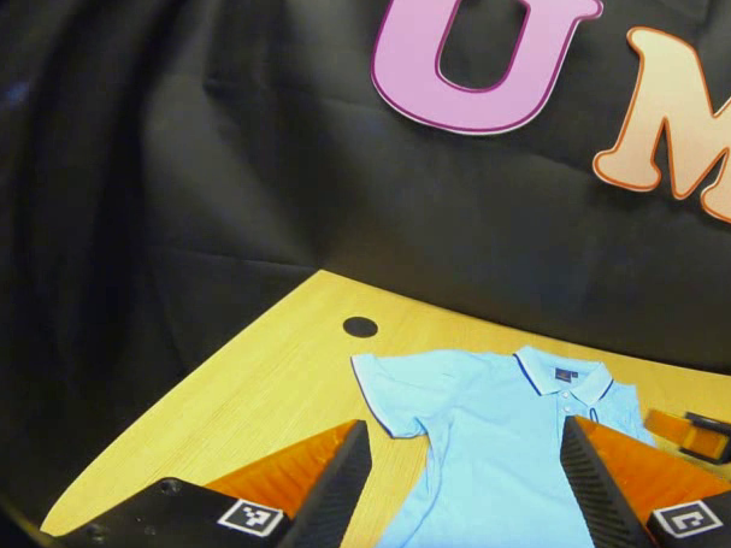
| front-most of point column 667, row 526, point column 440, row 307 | point column 667, row 526 |
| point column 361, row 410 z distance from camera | 0.417 meters |
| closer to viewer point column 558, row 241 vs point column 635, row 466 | point column 635, row 466 |
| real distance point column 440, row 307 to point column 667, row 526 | 0.606 meters |
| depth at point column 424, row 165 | 0.565 meters |
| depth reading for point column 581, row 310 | 0.548 meters |
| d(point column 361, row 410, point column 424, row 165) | 0.404 meters |
